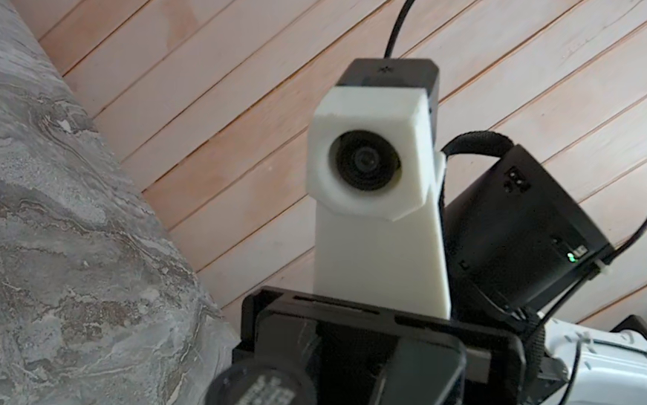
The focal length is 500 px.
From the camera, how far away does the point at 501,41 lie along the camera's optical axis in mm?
651

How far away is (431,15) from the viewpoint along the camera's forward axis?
64.5 cm

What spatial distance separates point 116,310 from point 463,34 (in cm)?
51.1

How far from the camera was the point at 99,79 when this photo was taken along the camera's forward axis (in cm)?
65.2

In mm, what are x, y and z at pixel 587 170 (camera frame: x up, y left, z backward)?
(37, -336, -677)

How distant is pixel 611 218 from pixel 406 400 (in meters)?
0.65

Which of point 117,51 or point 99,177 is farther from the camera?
point 117,51

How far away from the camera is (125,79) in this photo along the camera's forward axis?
25.69 inches

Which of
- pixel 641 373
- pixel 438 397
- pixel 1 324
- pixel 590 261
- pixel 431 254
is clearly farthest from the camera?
pixel 641 373

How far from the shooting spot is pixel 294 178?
679mm

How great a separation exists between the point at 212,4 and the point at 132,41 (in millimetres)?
115

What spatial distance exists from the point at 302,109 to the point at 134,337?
0.34m

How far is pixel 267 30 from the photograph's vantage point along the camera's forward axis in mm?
645

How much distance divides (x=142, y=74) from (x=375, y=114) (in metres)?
0.58

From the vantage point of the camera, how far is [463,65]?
656 mm

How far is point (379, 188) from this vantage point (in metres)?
0.15

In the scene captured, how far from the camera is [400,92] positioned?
0.15m

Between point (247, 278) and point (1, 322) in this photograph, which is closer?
point (1, 322)

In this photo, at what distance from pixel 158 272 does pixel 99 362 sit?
0.18m

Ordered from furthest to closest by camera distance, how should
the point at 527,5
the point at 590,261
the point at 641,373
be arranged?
1. the point at 527,5
2. the point at 641,373
3. the point at 590,261

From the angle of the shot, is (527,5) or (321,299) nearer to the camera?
(321,299)

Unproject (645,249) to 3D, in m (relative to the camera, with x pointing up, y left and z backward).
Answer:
(-0.058, -0.412, -0.682)

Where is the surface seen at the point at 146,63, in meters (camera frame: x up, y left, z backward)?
(0.172, 0.238, -0.649)
